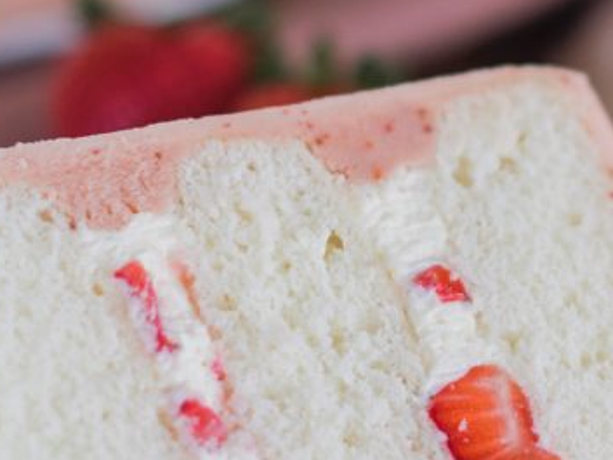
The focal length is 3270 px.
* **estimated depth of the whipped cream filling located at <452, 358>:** 48 centimeters
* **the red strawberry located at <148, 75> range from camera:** 60 centimeters
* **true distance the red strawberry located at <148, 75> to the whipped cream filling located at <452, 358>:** 13 centimeters
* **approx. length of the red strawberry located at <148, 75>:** 4 centimeters
